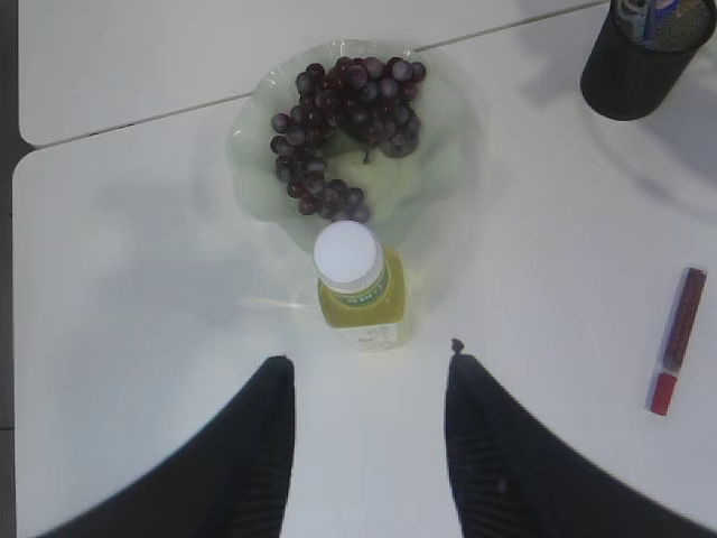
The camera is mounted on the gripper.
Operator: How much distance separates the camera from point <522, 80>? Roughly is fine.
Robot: Around 22 inches.
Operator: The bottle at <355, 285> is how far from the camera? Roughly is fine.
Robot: 13 inches or so.
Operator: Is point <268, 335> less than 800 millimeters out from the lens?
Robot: Yes.
